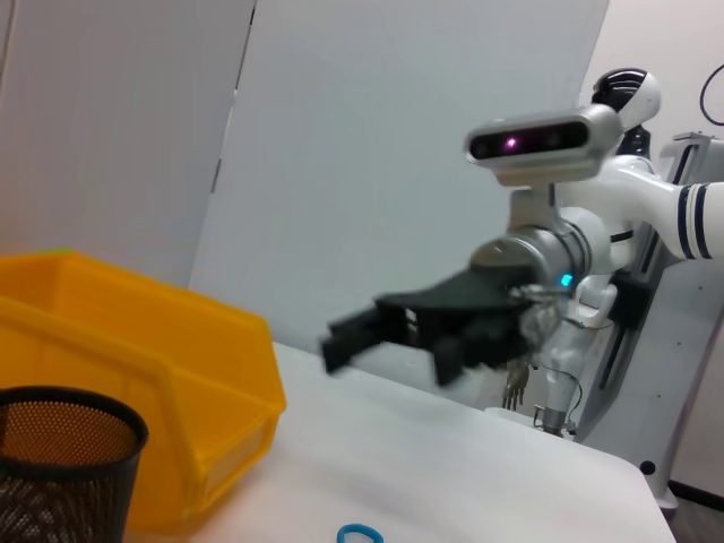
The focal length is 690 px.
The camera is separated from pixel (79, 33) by 0.546 m.
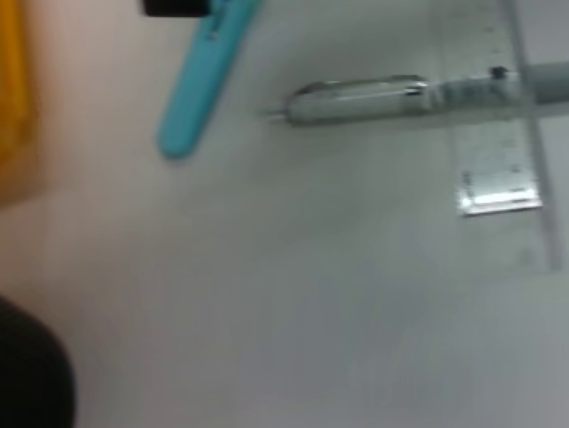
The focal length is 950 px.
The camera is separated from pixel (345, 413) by 0.300 m.
